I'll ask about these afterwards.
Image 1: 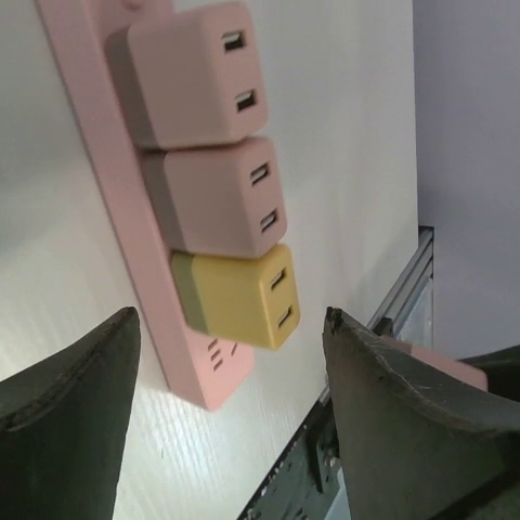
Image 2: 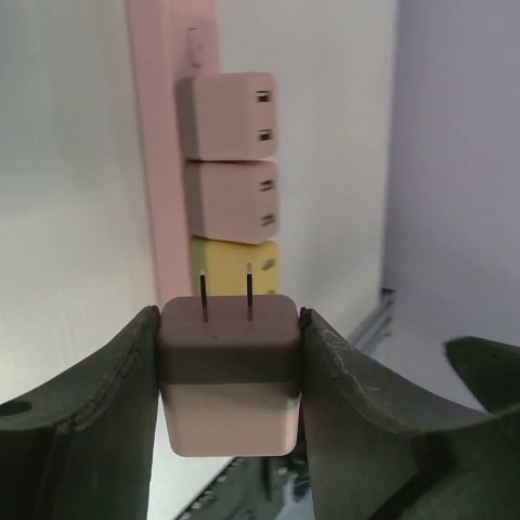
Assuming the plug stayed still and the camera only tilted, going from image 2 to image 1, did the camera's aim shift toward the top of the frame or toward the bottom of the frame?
toward the top of the frame
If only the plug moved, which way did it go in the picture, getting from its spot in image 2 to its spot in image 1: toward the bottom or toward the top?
toward the bottom
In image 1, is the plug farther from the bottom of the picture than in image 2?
no
